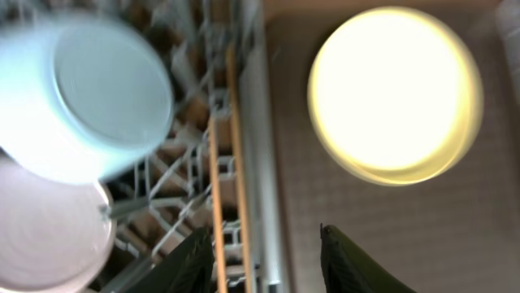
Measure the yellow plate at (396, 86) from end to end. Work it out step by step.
Physical size ≈ 19.1 cm
Endpoints: (332, 33), (458, 160)
Size in the image = √((458 - 332)² + (160 - 33)²) = 179 px
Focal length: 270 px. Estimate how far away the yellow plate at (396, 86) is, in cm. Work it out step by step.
Distance = focal length · physical size / size in the image = 270 · 19.1 / 179 = 28.8 cm
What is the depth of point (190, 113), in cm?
26.1
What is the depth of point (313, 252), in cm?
27.3
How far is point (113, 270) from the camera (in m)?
0.243
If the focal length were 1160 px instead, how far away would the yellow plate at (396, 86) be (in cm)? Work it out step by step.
Distance = focal length · physical size / size in the image = 1160 · 19.1 / 179 = 123.8 cm
